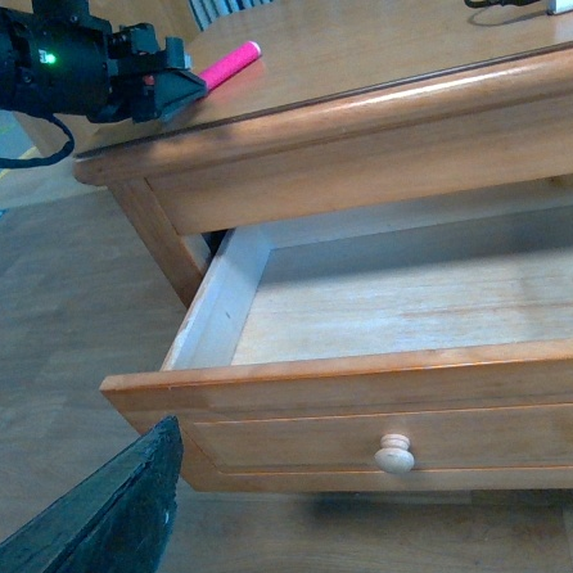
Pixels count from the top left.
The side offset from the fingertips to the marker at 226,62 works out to eleven centimetres left.
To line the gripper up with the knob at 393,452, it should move three centimetres right and seventeen centimetres down.
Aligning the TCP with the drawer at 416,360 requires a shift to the right.
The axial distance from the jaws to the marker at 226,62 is forty-two centimetres.
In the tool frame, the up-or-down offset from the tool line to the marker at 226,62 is four centimetres up.
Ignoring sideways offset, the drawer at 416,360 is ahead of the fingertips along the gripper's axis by fifteen centimetres.
